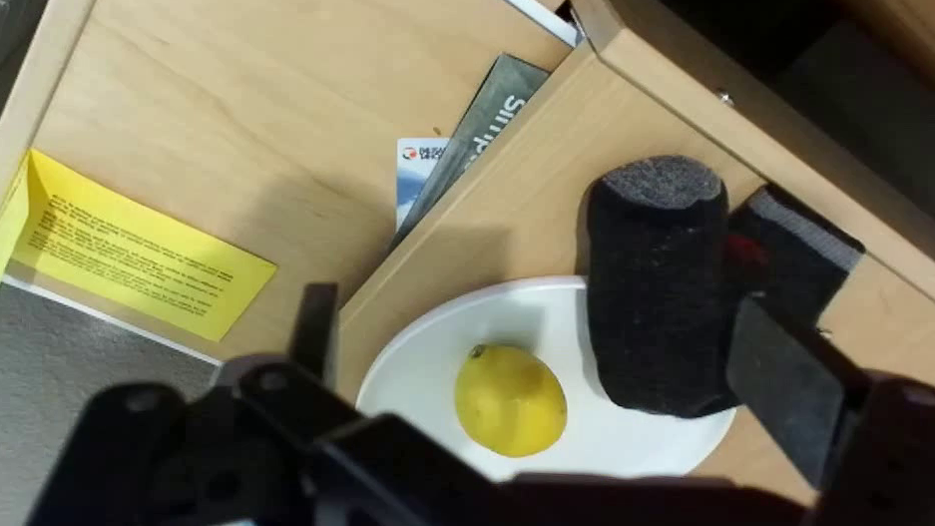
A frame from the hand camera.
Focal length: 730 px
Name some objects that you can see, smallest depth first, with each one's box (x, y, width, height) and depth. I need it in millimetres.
1. grey booklet: [392, 54, 157, 194], 409 mm
2. black sock: [587, 156, 149, 261], 416 mm
3. black sock: [725, 185, 139, 141], 425 mm
4. blue and white card: [396, 138, 53, 92], 441 mm
5. yellow lemon: [455, 344, 112, 113], 461 mm
6. white plate: [357, 276, 378, 205], 498 mm

